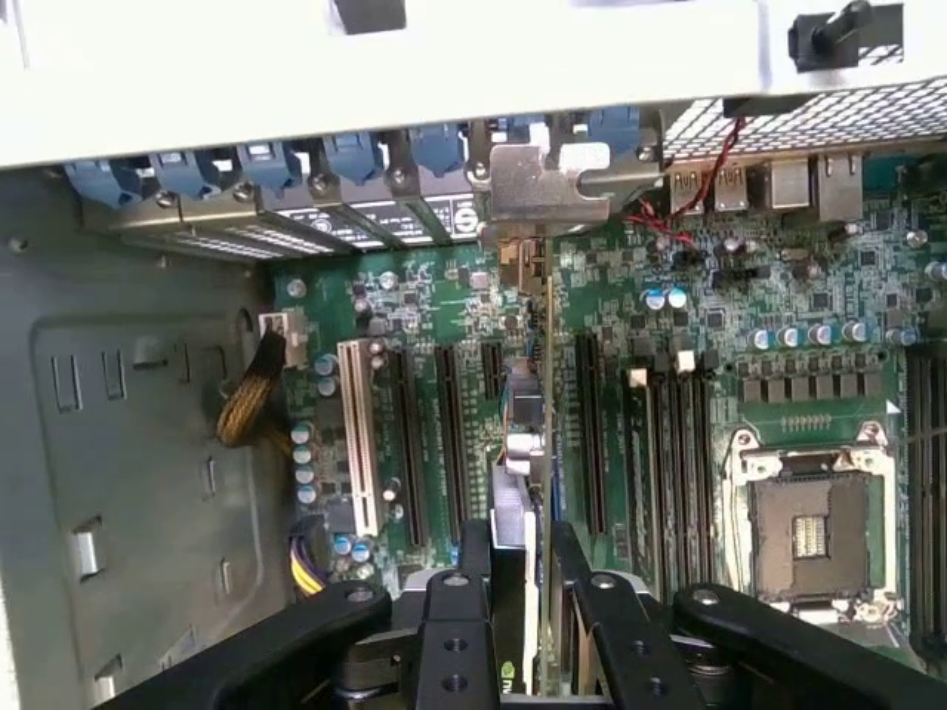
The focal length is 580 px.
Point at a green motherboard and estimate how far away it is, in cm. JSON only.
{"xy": [697, 296], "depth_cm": 25.3}
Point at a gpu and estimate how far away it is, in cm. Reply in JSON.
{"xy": [523, 443], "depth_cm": 14.4}
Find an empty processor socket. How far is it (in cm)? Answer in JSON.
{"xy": [807, 533], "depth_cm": 25.9}
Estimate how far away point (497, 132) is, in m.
0.14
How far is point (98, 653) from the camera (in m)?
0.15
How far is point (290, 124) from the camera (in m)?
0.10
